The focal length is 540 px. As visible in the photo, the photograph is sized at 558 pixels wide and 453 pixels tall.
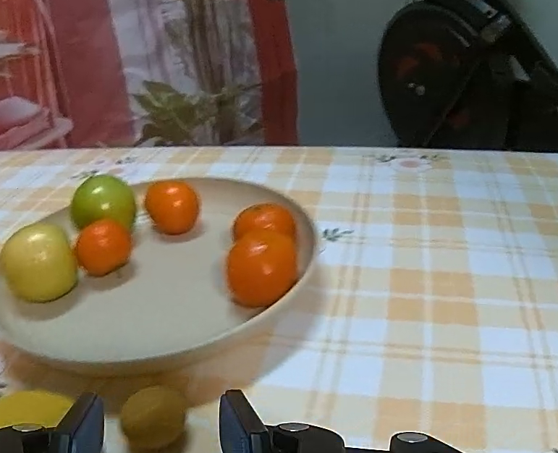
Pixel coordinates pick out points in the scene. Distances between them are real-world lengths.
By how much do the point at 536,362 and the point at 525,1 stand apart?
4.511 feet

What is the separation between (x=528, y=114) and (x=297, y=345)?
42.87 inches

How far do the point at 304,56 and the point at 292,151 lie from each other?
112.1cm

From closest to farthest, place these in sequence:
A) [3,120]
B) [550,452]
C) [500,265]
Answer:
[550,452], [500,265], [3,120]

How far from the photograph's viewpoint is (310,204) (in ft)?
1.300

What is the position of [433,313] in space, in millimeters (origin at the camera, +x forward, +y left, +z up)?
(274, -83, -44)

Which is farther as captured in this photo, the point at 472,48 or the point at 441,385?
the point at 472,48

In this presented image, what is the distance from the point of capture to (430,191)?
402 millimetres

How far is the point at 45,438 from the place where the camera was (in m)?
0.091

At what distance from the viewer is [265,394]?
231 mm

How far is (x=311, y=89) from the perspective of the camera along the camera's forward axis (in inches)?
61.94

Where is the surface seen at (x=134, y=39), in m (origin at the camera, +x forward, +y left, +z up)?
(0.854, 0.231, 0.320)

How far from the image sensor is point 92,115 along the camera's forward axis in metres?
0.847

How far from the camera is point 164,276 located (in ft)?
1.033

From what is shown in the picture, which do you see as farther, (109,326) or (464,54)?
(464,54)

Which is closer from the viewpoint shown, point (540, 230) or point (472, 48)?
point (540, 230)

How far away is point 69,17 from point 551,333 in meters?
0.786

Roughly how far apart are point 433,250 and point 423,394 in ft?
0.403

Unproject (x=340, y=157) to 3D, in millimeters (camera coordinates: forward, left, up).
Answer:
(475, -55, 61)

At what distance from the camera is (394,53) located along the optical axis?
1.420 metres

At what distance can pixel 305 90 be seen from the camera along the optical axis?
1.576m

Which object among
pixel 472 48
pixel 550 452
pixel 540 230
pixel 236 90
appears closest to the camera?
pixel 550 452

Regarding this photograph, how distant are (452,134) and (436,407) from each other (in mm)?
1234
